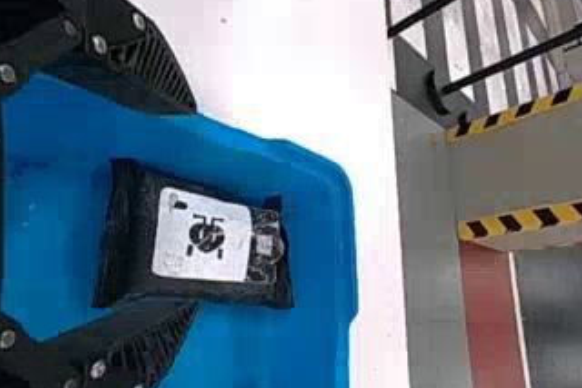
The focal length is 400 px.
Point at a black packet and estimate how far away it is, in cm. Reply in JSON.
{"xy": [195, 246], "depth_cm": 25.2}
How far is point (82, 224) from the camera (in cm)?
23.9
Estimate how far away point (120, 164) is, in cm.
24.0
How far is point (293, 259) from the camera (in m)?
0.320
